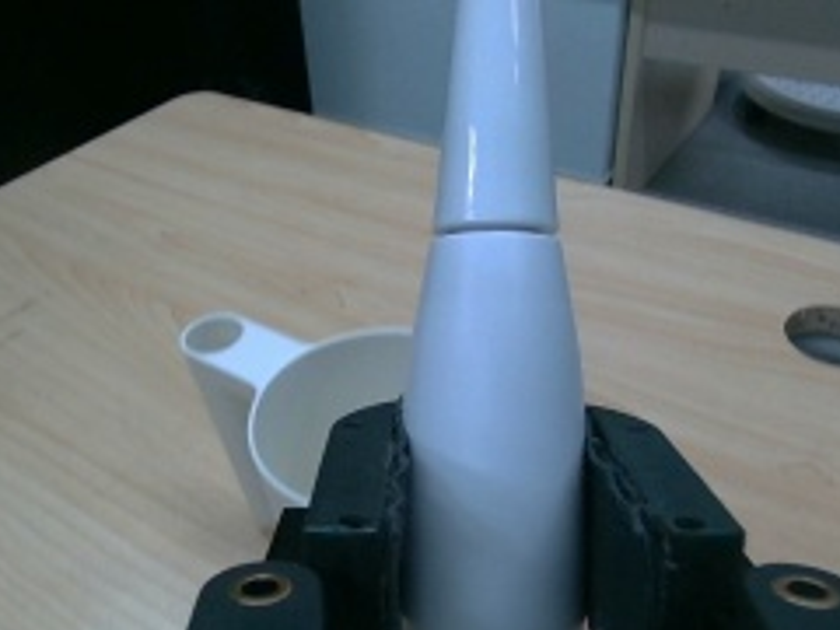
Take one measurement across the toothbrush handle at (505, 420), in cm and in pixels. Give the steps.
Physical size: about 2.2 cm
Edges: (403, 418), (582, 422)
Size in pixels = sqrt((582 - 403)^2 + (422 - 418)^2) = 179 px
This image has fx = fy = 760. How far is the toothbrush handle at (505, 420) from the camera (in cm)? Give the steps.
Distance = focal length * physical size / size in pixels = 760 * 2.2 / 179 = 9.3 cm
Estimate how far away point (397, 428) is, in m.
0.10
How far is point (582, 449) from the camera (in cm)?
9.5
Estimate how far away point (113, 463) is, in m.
0.35
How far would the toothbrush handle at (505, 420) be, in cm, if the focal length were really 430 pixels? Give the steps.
Distance = focal length * physical size / size in pixels = 430 * 2.2 / 179 = 5.3 cm
